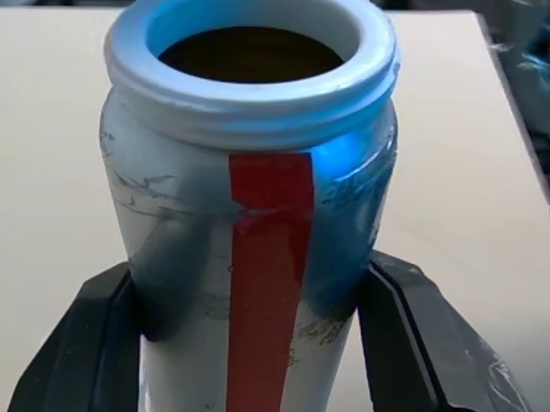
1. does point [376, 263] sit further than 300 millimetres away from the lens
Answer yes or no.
no
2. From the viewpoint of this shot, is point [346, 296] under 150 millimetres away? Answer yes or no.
yes
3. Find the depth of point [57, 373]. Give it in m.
0.083
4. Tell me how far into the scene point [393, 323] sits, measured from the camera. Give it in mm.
100
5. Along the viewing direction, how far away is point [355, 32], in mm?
95
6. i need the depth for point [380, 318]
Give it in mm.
106
